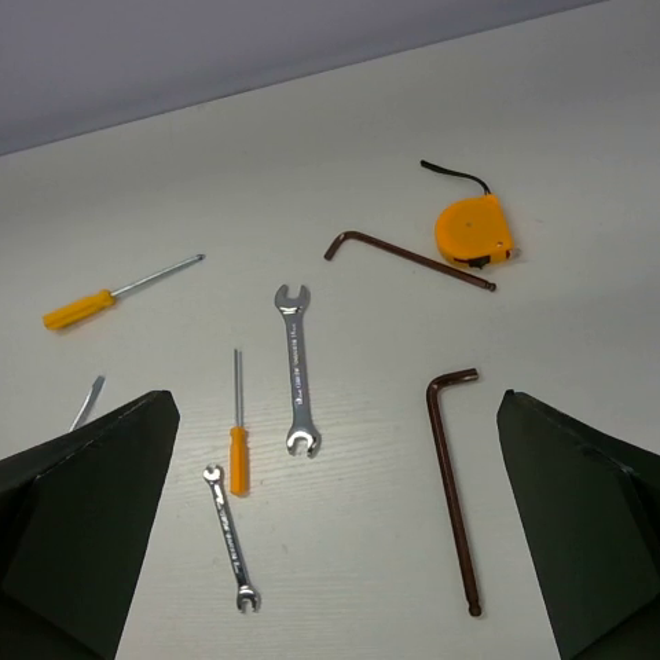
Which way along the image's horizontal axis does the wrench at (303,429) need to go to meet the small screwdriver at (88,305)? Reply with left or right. Left
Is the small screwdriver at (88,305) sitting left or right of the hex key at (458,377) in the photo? Left
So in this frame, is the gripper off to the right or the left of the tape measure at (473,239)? Left
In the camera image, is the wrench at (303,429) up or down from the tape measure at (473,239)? Down
